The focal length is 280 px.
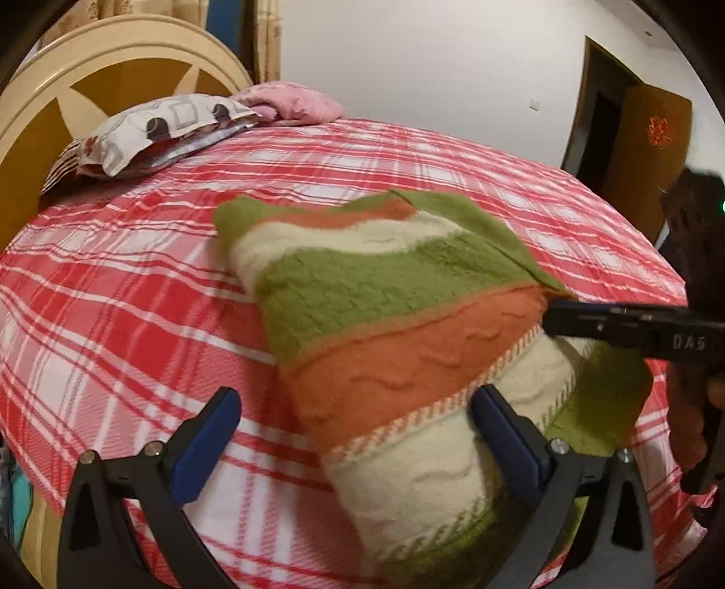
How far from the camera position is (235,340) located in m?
0.149

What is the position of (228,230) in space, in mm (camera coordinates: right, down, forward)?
(-85, -53, 170)

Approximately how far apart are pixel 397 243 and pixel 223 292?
119 mm

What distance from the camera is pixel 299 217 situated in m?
0.172

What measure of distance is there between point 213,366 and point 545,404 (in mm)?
167

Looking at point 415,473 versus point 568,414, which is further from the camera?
point 568,414

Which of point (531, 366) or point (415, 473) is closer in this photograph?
point (415, 473)

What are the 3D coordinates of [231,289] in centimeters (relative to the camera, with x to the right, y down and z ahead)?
(-8.3, -1.3, 17.6)

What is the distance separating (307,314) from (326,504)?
3.25 inches

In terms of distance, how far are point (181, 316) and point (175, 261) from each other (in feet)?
0.219

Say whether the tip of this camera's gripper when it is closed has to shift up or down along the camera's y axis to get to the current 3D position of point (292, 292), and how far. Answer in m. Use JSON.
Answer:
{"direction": "up", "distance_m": 0.041}

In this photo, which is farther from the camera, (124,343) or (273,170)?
(273,170)

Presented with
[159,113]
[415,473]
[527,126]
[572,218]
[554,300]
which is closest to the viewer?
[415,473]

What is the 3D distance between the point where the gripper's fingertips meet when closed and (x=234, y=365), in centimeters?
6.5

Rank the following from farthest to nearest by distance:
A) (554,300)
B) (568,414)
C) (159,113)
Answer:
(159,113)
(554,300)
(568,414)

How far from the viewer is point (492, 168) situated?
2.009 feet

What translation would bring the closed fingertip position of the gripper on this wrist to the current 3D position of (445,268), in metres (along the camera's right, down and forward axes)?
(0.051, -0.057, 0.015)

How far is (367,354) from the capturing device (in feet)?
0.312

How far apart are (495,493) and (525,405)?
0.146 feet

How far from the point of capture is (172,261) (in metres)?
0.192

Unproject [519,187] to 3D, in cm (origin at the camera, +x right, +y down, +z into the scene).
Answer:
(39.4, -28.8, 52.6)

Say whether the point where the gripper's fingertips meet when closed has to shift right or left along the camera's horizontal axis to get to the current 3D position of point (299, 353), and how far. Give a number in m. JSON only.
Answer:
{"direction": "left", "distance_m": 0.019}

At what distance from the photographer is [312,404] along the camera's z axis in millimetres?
86

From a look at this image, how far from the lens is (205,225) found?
0.775 feet

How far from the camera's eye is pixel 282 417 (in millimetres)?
122

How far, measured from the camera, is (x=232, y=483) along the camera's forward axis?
10.0 centimetres

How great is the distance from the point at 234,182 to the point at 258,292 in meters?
0.310
